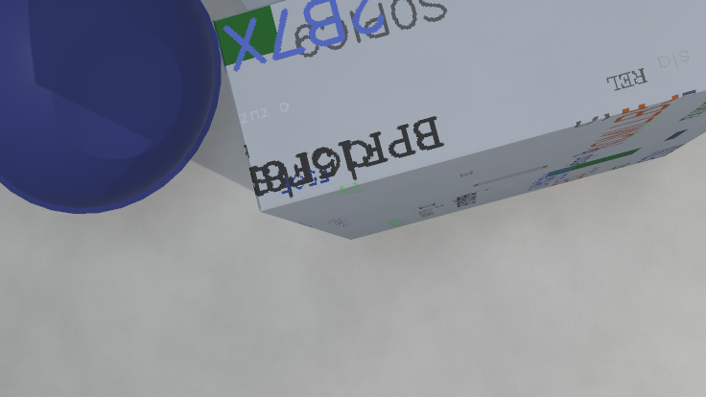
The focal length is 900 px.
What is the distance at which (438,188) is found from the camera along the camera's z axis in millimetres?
318

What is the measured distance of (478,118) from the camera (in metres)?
0.248

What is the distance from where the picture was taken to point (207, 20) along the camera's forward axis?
435 millimetres

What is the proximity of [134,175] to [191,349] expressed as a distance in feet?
0.311

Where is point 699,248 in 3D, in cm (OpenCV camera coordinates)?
(17.0, 2.5, 43.9)

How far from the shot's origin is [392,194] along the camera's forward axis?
0.298 m

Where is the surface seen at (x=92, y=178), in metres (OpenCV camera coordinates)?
(-0.135, -0.010, 0.465)

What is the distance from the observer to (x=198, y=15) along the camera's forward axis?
44.4 centimetres

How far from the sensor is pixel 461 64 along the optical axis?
250mm

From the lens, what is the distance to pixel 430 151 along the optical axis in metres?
0.249

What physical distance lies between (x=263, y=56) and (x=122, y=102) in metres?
0.241

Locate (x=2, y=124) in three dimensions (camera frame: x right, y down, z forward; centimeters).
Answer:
(-18.1, -3.8, 46.3)

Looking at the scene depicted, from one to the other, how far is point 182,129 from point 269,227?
6.8 cm

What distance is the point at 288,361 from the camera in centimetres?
45.9

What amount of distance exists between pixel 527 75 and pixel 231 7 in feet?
0.874

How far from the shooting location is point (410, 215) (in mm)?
402
